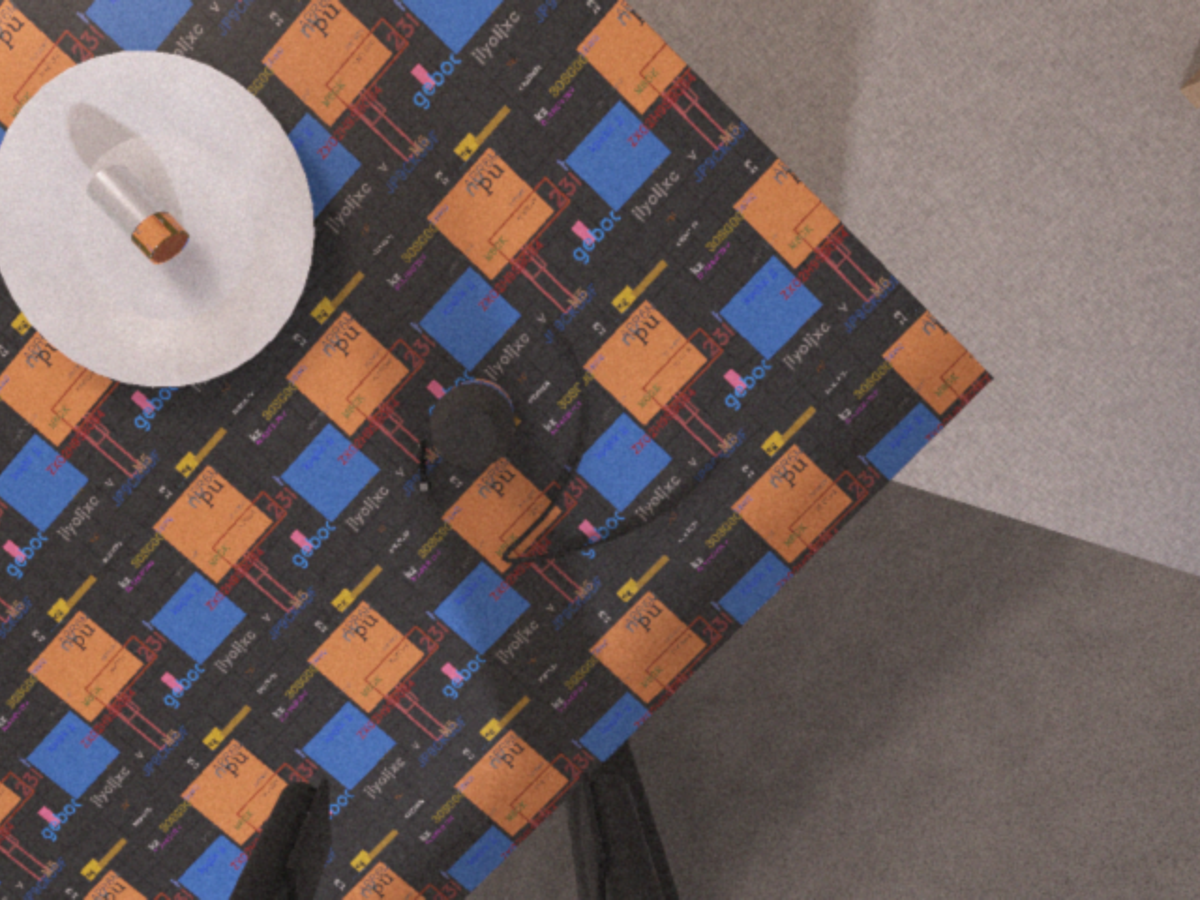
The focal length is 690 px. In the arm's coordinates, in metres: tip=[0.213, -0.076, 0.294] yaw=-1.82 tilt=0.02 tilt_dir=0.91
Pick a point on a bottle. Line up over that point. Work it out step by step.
Bottle: at (473, 424)
Going straight down, the gripper lands at: (491, 481)
Offset right in the picture ≈ -0.006 m
Offset up in the picture ≈ 0.058 m
Picture right, in the arm's axes = (cos(yaw), sin(yaw)) = (cos(-1.82), sin(-1.82)) = (-0.247, -0.969)
Picture up, in the arm's axes = (-sin(yaw), cos(yaw)) = (0.969, -0.247)
Move = offset right · picture right + offset up · picture up = -0.006 · (-0.247, -0.969) + 0.058 · (0.969, -0.247) = (0.058, -0.009) m
Target = tip + move = (0.213, -0.076) + (0.058, -0.009) = (0.271, -0.085) m
Length of the move = √(0.058² + (-0.009)²) = 0.059 m
Lined up before moving (within 0.02 m)? 0.059 ≥ 0.02, so no
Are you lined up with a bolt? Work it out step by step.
Bolt: at (422, 467)
Going straight down, the gripper lands at: (491, 481)
Offset right in the picture ≈ -0.052 m
Offset up in the picture ≈ 0.013 m
Picture right, in the arm's axes = (cos(yaw), sin(yaw)) = (cos(-1.82), sin(-1.82)) = (-0.247, -0.969)
Picture up, in the arm's axes = (-sin(yaw), cos(yaw)) = (0.969, -0.247)
Move = offset right · picture right + offset up · picture up = -0.052 · (-0.247, -0.969) + 0.013 · (0.969, -0.247) = (0.025, 0.047) m
Target = tip + move = (0.213, -0.076) + (0.025, 0.047) = (0.238, -0.029) m
Length of the move = √(0.025² + 0.047²) = 0.053 m
Lined up (within 0.02 m)? 0.053 ≥ 0.02, so no
